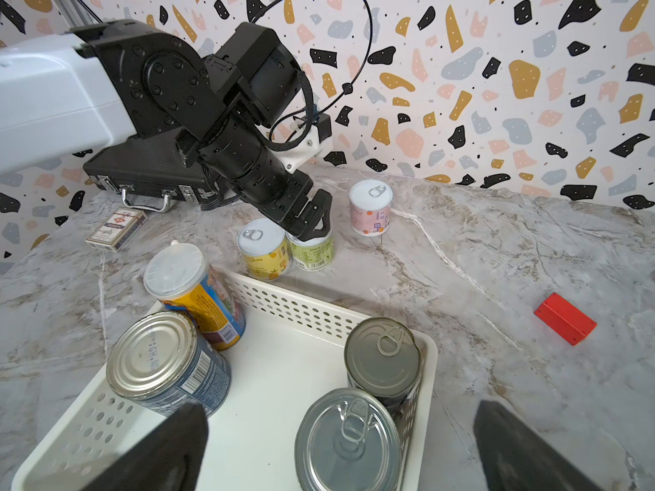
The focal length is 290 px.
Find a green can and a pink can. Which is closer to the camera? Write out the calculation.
Green can: pixel (313, 254), depth ≈ 45.0 cm
Pink can: pixel (369, 195), depth ≈ 49.6 cm
Compare the depths: 45.0 < 49.6
Answer: green can
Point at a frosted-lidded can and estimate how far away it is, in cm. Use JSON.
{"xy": [182, 280], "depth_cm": 29.9}
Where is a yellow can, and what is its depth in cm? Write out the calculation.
Location: (262, 238)
Edges: (253, 221), (278, 277)
Apparent span = √((278 − 253)² + (277 − 221)²) = 61 px
Actual span ≈ 9.4 cm
Depth = focal length × actual span ÷ apparent span = 290 × 9.4 ÷ 61 = 44.7 cm
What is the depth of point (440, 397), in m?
0.352
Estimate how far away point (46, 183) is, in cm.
60.4
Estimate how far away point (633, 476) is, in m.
0.297
